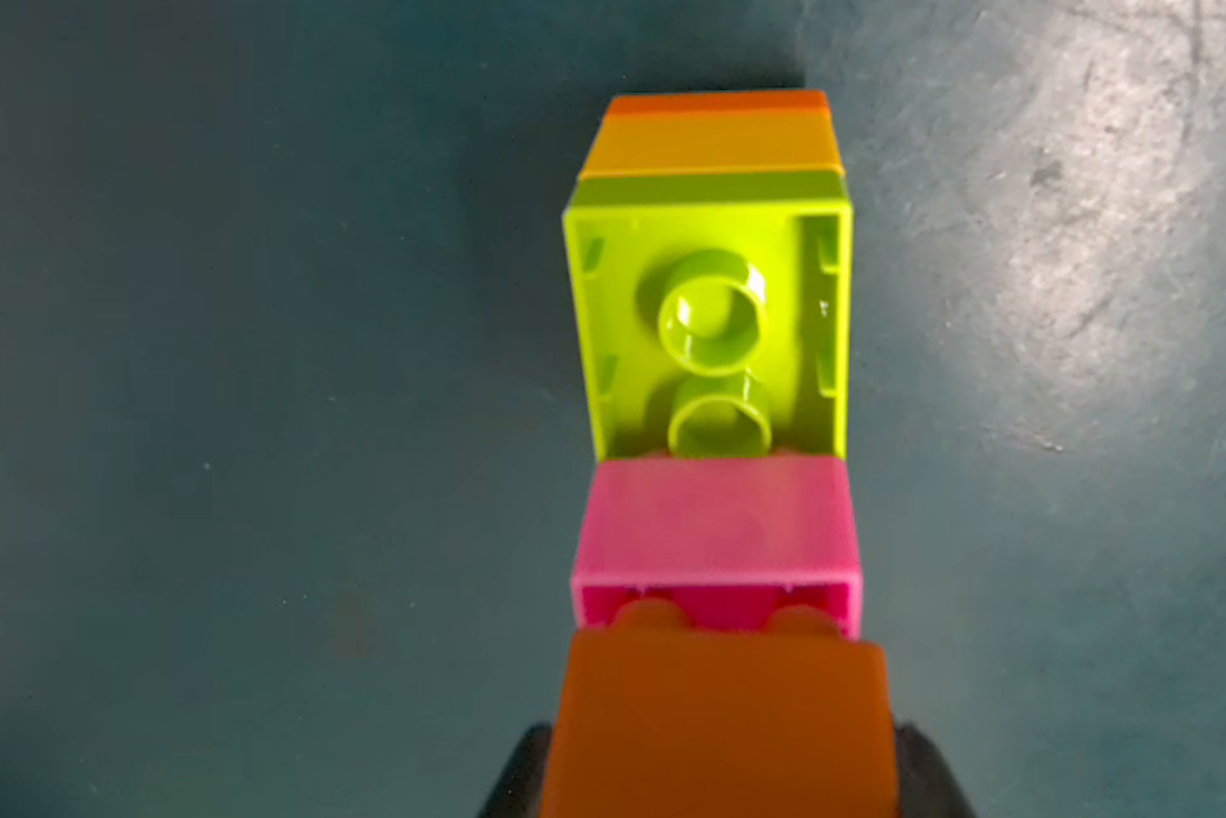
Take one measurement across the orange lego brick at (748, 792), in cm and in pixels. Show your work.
True size ≈ 3.2 cm
Edge pixels: (542, 785), (897, 798)
Size in the image = √((897 - 542)² + (798 - 785)²) = 355 px
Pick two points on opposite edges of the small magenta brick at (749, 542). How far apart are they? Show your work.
True size ≈ 3.1 cm
Edge pixels: (580, 536), (857, 546)
Size in the image = √((857 - 580)² + (546 - 536)²) = 277 px
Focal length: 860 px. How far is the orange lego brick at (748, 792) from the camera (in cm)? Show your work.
Distance = focal length · true size / size in the image = 860 · 3.2 / 355 = 7.8 cm
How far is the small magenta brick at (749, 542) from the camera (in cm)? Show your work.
Distance = focal length · true size / size in the image = 860 · 3.1 / 277 = 9.6 cm
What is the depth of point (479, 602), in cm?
18.0
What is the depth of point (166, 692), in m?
0.195
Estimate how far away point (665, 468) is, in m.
0.102
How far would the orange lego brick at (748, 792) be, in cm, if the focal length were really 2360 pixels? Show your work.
Distance = focal length · true size / size in the image = 2360 · 3.2 / 355 = 21.3 cm
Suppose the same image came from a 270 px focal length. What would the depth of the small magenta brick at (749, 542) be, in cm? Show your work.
Distance = focal length · true size / size in the image = 270 · 3.1 / 277 = 3.0 cm
